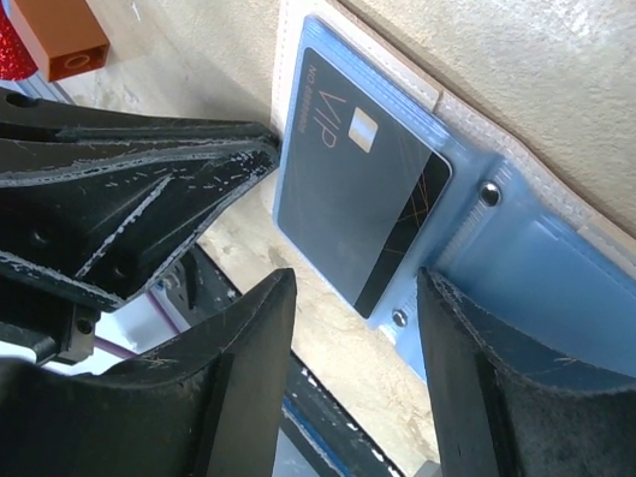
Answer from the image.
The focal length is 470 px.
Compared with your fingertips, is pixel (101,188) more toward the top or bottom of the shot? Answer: Pixel (101,188) is closer to the top edge than the fingertips.
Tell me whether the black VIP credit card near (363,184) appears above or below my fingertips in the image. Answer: The black VIP credit card near (363,184) appears above the fingertips in the image.
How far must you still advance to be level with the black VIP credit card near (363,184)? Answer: 16 millimetres along the approach axis.
